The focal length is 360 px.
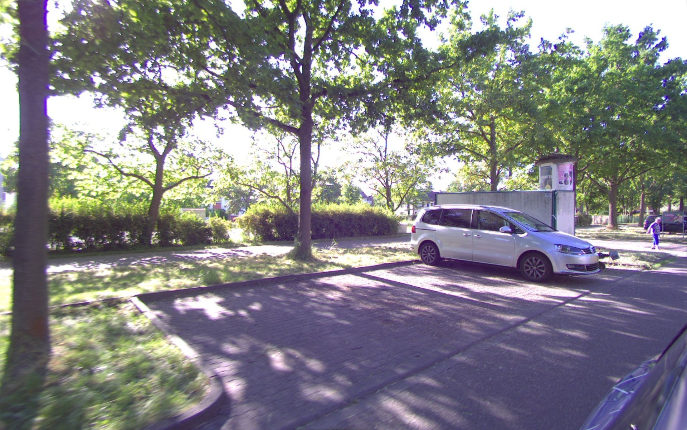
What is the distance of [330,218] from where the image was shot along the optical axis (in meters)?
20.7

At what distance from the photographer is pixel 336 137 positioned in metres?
19.8

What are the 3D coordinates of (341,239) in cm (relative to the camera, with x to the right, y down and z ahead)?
(16, 154, 1963)

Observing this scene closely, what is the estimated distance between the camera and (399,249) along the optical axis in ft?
43.1

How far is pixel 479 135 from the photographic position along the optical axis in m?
20.0

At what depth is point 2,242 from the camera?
1199cm

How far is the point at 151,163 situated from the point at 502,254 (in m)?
14.9

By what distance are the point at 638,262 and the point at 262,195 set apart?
52.6 feet

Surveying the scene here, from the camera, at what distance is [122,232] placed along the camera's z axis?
15.1 m

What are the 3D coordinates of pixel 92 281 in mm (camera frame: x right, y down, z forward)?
(-5128, 1404, 7382)

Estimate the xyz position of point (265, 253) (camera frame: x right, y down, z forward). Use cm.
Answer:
(-255, 141, 1232)

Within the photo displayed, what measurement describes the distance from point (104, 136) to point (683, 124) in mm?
34767

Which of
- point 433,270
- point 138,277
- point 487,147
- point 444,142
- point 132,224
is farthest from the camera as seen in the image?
point 487,147

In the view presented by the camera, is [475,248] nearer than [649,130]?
Yes

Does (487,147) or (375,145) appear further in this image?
(375,145)

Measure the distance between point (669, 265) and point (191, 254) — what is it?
15.4m

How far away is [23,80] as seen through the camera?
3.31m

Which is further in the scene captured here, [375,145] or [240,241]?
[375,145]

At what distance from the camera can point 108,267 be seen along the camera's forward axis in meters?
9.41

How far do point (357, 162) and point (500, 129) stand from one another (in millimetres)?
10111

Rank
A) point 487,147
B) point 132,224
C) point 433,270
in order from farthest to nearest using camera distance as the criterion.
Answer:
1. point 487,147
2. point 132,224
3. point 433,270

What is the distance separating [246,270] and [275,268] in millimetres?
686

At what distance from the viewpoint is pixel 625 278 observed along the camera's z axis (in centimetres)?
852
